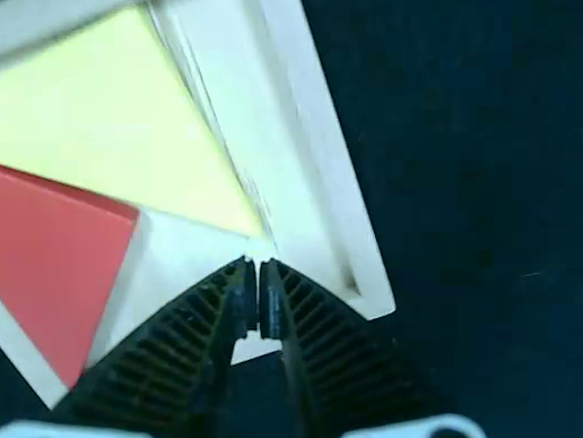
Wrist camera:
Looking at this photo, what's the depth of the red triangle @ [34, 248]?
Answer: Roughly 15 cm from the viewpoint.
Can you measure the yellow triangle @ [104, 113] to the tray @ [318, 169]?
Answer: It comes to 6 cm.
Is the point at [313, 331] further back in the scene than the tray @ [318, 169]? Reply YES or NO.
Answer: NO
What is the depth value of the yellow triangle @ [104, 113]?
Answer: I'd say 14 cm.
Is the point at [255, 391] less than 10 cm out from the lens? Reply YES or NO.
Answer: NO
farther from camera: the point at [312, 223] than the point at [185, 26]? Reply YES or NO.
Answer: YES
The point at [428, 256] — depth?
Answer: I'd say 18 cm.
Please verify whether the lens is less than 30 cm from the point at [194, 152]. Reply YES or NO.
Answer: YES
